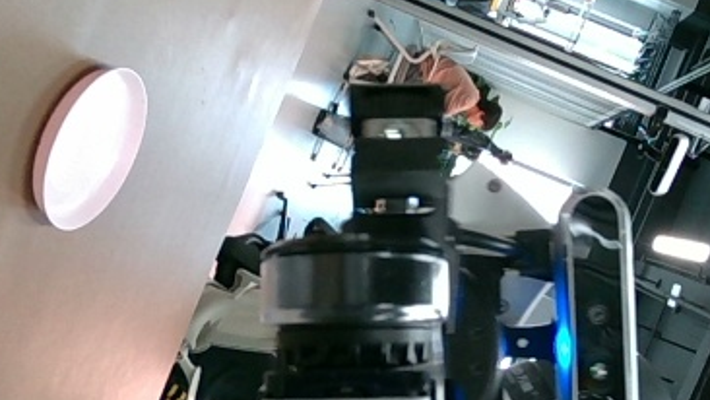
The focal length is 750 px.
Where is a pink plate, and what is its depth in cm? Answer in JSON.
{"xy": [88, 148], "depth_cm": 79.8}
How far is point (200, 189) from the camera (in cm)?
121.5
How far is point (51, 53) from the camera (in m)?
0.673
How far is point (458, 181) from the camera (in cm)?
39.8
